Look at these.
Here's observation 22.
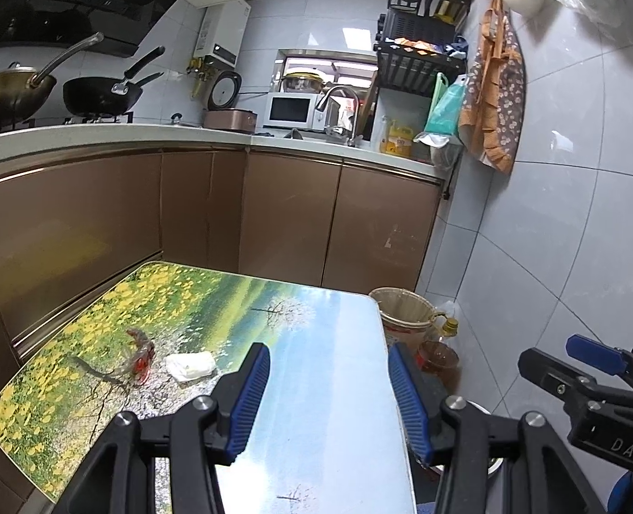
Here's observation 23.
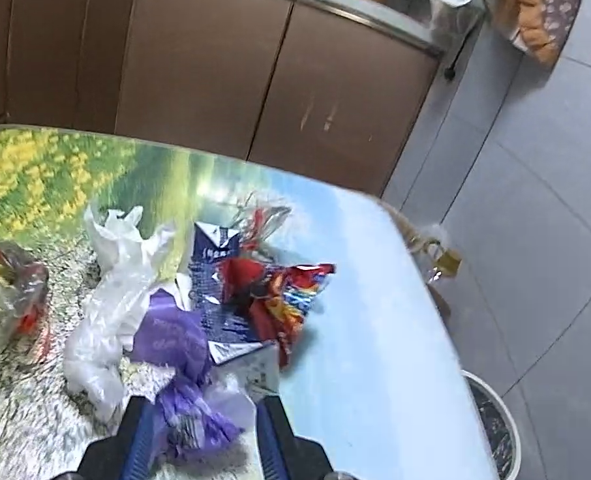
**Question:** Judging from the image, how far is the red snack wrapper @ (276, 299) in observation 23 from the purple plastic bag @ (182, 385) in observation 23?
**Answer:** The red snack wrapper @ (276, 299) in observation 23 and the purple plastic bag @ (182, 385) in observation 23 sit about 8 centimetres from each other.

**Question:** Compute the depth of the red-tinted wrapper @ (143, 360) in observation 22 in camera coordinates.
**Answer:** The z-distance from the camera to the red-tinted wrapper @ (143, 360) in observation 22 is 32 centimetres.

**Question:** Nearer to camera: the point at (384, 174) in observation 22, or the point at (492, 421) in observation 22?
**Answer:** In the depth comparison of the point at (384, 174) in observation 22 and the point at (492, 421) in observation 22, the closer one is the point at (492, 421) in observation 22.

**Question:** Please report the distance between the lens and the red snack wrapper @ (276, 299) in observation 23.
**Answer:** The camera is separated from the red snack wrapper @ (276, 299) in observation 23 by 24 centimetres.

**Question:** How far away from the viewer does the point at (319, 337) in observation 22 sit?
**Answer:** As far as I can tell, the point at (319, 337) in observation 22 is 47 centimetres from the camera.

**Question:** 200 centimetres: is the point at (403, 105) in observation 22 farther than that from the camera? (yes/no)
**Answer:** No

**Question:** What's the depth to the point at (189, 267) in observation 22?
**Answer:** The camera is separated from the point at (189, 267) in observation 22 by 64 centimetres.

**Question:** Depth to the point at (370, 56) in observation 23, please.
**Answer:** The point at (370, 56) in observation 23 lies at roughly 107 centimetres from the camera.

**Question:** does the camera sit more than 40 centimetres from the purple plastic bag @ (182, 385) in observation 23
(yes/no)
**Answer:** No

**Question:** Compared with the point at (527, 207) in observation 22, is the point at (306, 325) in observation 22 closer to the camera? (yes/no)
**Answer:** Yes

